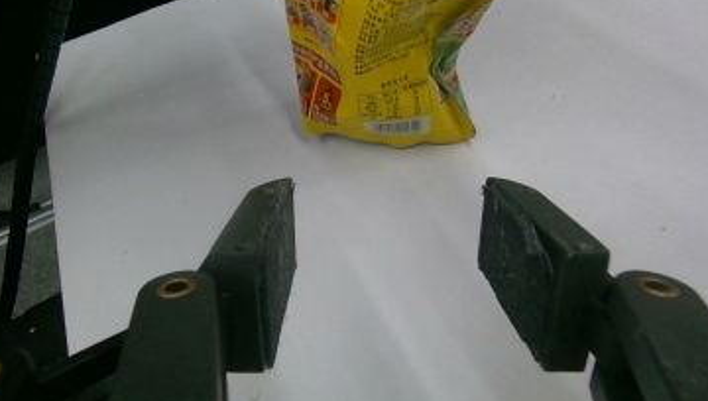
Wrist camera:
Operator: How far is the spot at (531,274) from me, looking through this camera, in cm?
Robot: 7.8 centimeters
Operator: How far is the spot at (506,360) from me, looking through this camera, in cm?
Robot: 16.8 centimeters
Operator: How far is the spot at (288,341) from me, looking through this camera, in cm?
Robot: 18.4 centimeters
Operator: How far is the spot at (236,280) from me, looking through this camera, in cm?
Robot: 7.4 centimeters
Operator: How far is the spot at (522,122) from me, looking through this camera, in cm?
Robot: 24.0 centimeters
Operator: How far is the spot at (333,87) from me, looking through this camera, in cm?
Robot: 20.7 centimeters
